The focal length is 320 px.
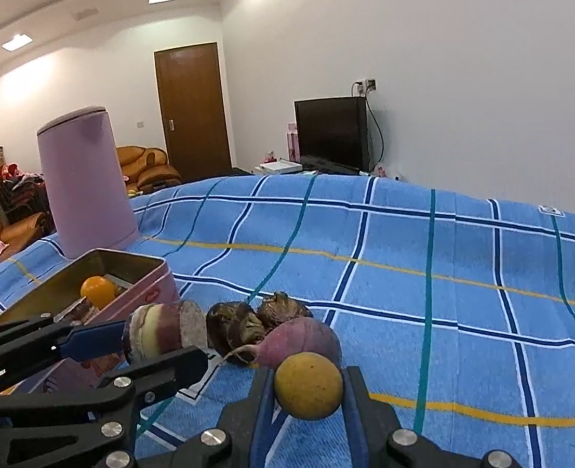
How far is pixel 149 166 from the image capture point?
3.555 meters

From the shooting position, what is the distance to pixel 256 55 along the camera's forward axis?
3.036m

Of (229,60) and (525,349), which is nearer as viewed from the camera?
(525,349)

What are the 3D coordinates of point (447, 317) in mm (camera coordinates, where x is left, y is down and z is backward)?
(-128, 63, -226)

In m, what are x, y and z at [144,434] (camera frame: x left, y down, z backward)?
(0.091, 0.117, -0.153)

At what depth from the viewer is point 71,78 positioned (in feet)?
10.485

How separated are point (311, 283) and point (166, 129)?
172.62 inches

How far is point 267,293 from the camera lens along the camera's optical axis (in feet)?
0.952

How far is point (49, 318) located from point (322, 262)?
255 millimetres

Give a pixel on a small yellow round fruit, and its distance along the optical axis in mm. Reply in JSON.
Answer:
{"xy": [309, 386], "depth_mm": 100}

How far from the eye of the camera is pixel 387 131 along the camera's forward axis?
5.584 feet

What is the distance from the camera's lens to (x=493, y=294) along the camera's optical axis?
0.250m

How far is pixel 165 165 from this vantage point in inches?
142.31

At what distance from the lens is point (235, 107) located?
4011 millimetres

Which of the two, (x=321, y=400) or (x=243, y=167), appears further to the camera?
(x=243, y=167)

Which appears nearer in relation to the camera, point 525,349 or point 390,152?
point 525,349

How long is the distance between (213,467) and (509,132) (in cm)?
141.6

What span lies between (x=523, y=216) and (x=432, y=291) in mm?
156
